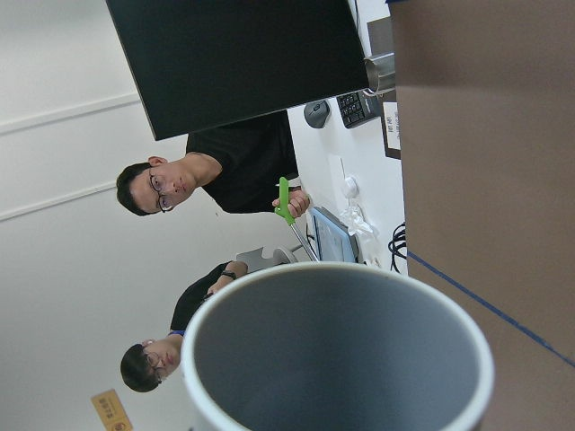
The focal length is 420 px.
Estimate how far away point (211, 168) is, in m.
1.486
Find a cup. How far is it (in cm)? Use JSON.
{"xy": [306, 345], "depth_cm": 15.8}
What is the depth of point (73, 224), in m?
2.244
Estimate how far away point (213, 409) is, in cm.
9.7
